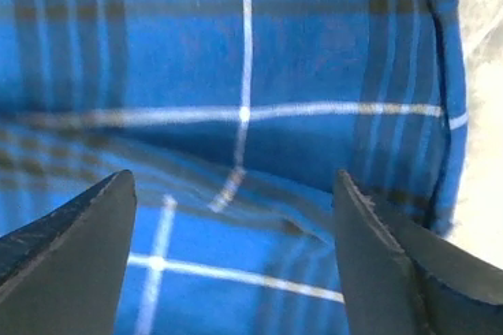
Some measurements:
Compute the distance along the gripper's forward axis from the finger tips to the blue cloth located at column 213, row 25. about 2.7 inches
